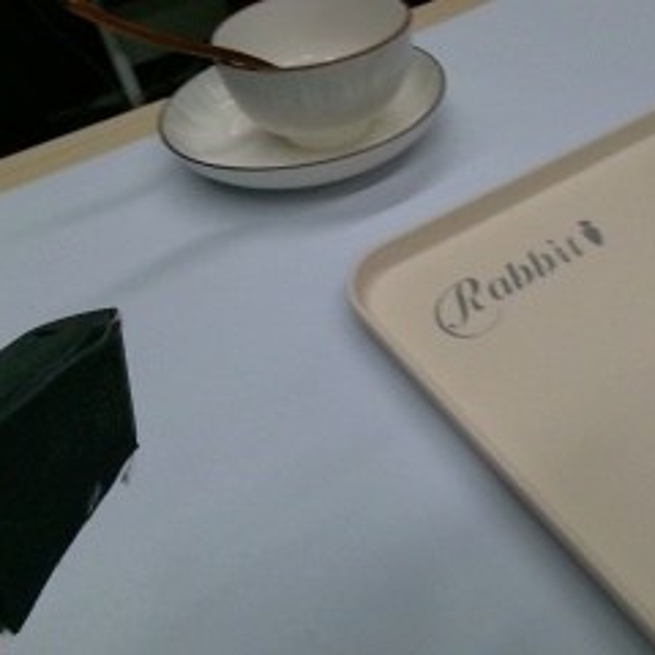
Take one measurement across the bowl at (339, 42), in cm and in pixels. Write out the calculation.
Actual size ≈ 10.2 cm
Edge pixels: (219, 75), (405, 75)
Size in the image = 405 − 219 = 186 px
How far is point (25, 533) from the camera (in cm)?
6.6
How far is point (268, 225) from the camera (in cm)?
33.2
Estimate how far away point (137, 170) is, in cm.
39.3
